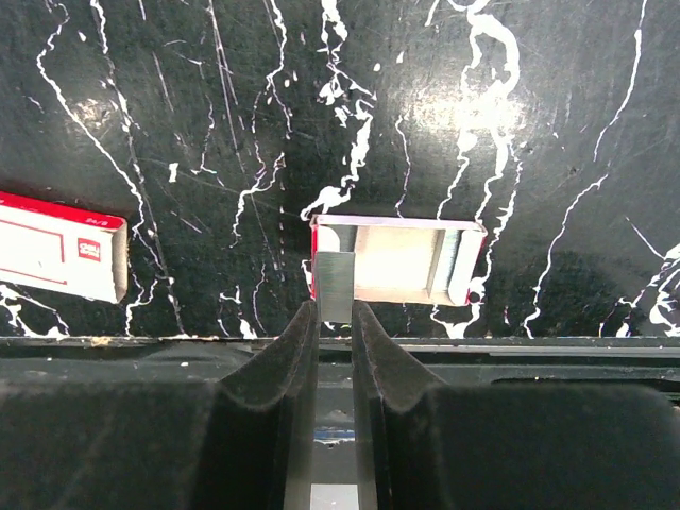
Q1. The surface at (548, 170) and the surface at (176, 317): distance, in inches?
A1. ~7.1 in

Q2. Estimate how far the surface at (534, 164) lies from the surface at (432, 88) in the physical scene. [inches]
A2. I'd say 2.0 in.

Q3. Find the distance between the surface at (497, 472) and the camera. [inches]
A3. 1.2 in from the camera.

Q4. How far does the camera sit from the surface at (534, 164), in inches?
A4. Depth: 6.3 in.

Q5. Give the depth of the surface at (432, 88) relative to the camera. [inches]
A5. 5.8 in from the camera.

